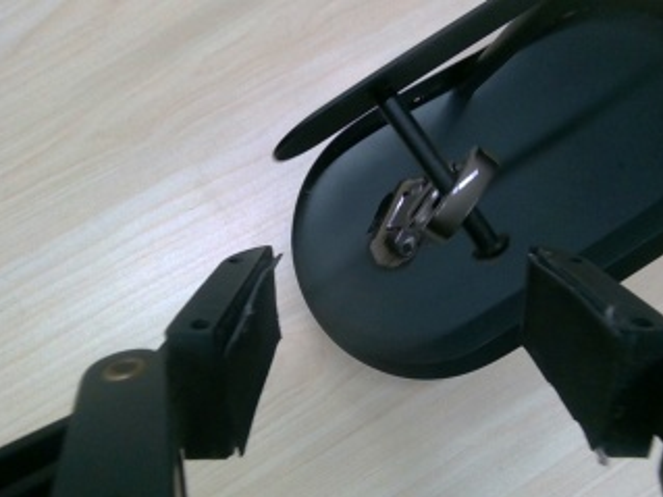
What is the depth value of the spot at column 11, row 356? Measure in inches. Roughly 10.5 inches.
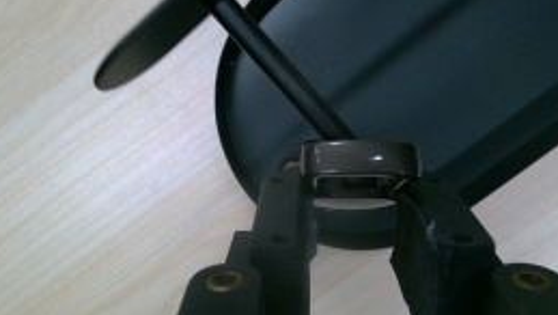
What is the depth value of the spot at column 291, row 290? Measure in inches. Roughly 3.0 inches.
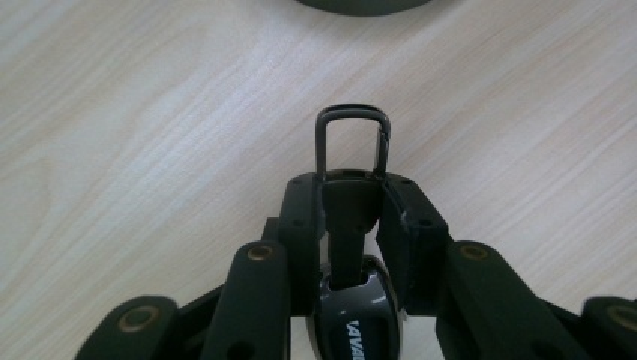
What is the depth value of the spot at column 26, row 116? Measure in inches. Roughly 5.7 inches.
